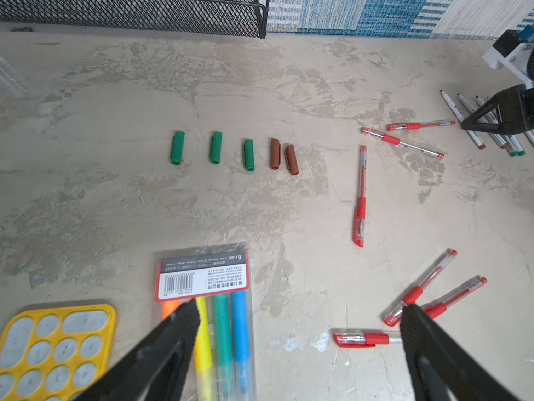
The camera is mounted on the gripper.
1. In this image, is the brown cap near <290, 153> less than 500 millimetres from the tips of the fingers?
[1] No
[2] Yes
[2] Yes
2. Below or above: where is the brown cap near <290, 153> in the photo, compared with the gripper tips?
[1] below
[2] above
[2] above
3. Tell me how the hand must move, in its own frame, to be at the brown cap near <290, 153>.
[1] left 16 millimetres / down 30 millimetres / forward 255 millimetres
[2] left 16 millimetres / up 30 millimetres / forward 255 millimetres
[1] left 16 millimetres / down 30 millimetres / forward 255 millimetres
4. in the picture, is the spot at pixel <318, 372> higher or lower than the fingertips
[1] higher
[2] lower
[2] lower
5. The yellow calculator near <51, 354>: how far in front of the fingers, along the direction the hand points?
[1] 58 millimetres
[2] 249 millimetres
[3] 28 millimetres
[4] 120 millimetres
[1] 58 millimetres
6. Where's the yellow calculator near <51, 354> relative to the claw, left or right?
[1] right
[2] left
[2] left
